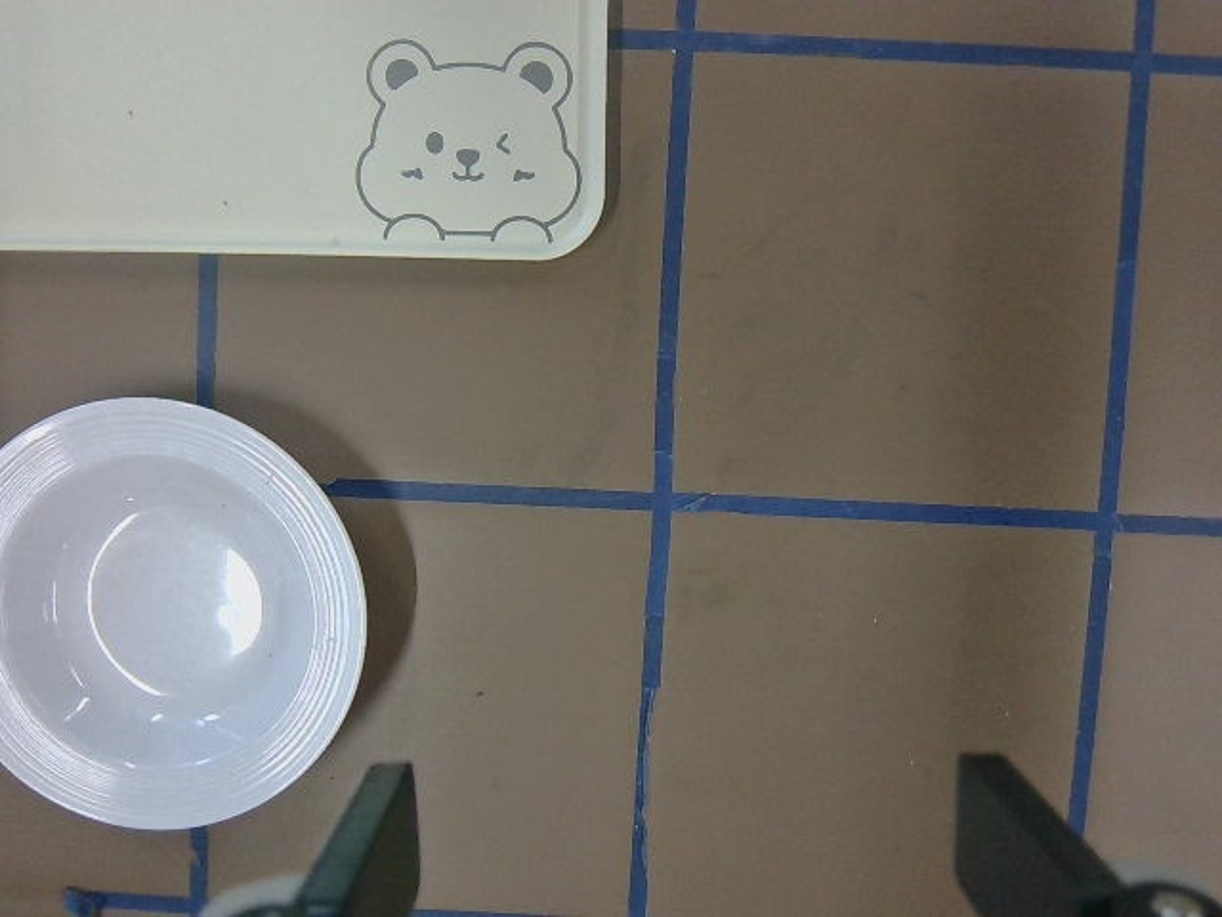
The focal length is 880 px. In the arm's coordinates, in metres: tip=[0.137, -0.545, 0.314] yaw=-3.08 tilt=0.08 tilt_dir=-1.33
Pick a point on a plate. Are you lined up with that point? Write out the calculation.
Plate: at (184, 593)
Where the gripper would land: (648, 557)
Gap right in the image ~ -0.251 m
Gap up in the image ~ -0.016 m
Image right, in the arm's axes = (cos(yaw), sin(yaw)) = (cos(-3.08), sin(-3.08)) = (-0.998, -0.062)
Image up, in the arm's axes = (-sin(yaw), cos(yaw)) = (0.062, -0.998)
Move = gap right * image right + gap up * image up = -0.251 * (-0.998, -0.062) + (-0.016) * (0.062, -0.998) = (0.250, 0.032) m
Target = tip + move = (0.137, -0.545) + (0.250, 0.032) = (0.387, -0.513) m
Distance to move = sqrt(0.250**2 + 0.032**2) = 0.252 m
Lined up (within 0.02 m)? 0.252 >= 0.02, so no
